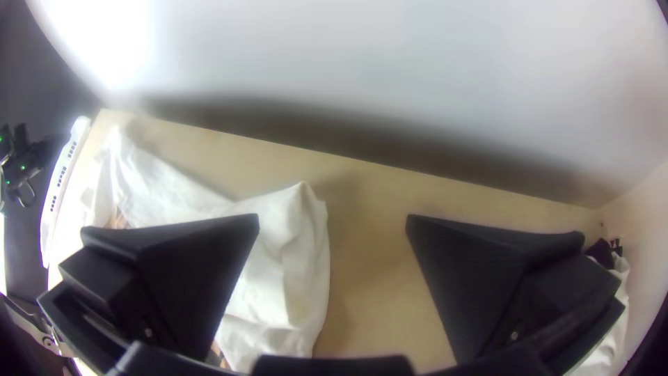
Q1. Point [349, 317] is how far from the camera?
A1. 7.5 inches.

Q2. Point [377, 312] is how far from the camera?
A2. 7.4 inches.

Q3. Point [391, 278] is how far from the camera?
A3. 8.0 inches.

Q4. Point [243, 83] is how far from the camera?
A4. 14.7 inches.

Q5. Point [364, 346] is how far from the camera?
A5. 6.9 inches.

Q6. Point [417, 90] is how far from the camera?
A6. 11.0 inches.

